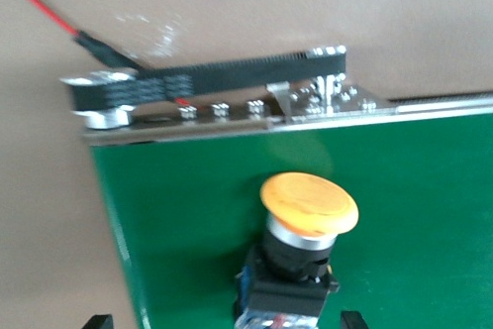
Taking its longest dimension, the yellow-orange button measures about four centimetres.
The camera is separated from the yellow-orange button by sixteen centimetres.
